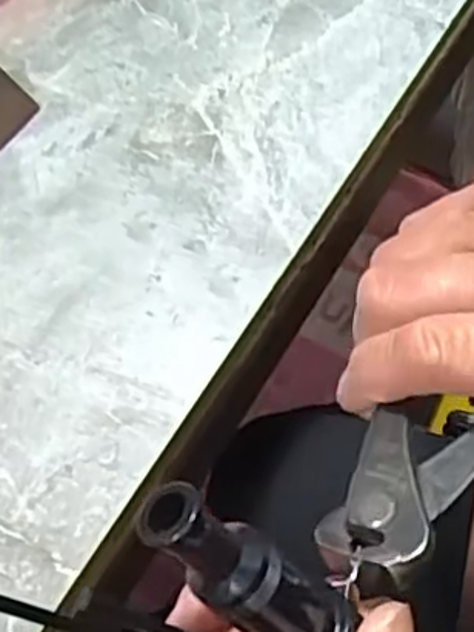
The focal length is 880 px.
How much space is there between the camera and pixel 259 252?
39.5 centimetres

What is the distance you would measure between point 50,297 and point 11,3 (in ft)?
0.704

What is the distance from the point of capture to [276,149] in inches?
16.93

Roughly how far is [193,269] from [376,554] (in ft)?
0.684

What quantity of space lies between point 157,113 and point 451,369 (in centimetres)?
27.7

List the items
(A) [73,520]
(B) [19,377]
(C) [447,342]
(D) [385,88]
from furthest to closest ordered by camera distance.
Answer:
(D) [385,88] > (B) [19,377] > (A) [73,520] > (C) [447,342]

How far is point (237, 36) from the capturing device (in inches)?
19.03

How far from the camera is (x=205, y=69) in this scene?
469 mm

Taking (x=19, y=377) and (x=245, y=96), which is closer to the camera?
(x=19, y=377)

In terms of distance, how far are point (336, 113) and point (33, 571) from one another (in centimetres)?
26.0

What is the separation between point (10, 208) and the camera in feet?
1.389

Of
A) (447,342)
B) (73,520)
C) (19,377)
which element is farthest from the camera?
(19,377)

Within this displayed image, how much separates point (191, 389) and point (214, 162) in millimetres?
127

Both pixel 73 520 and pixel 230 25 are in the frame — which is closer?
pixel 73 520

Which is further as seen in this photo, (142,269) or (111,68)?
(111,68)

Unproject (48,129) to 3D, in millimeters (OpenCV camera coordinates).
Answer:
(-93, -92, 451)

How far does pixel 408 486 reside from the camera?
8.60 inches

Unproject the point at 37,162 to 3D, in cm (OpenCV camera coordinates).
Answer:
(-9.5, -7.4, 43.9)

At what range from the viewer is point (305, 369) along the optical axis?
129.3 cm

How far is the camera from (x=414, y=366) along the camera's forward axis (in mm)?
224

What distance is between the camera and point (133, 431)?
34.9 cm

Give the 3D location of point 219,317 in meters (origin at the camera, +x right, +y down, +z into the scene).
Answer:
(-0.007, 0.001, 0.377)

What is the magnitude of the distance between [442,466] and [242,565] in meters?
0.072
